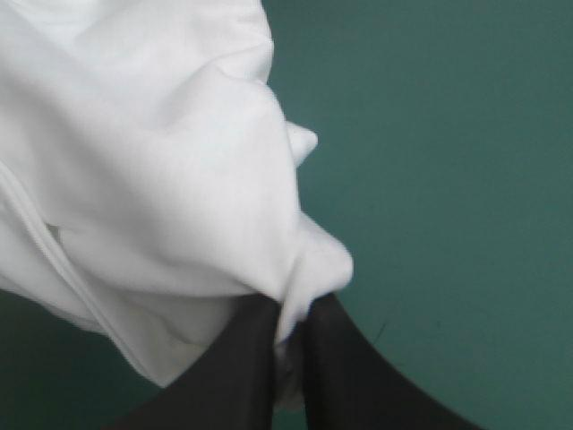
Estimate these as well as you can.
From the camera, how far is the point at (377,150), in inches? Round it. Close to 12 in.
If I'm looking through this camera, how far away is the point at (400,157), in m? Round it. 0.30 m or so.
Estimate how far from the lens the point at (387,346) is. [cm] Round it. The point at (387,346) sits about 29 cm away.
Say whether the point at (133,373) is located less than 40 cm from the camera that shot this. Yes
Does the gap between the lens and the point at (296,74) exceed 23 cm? Yes
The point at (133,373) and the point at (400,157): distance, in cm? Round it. 22 cm or so.
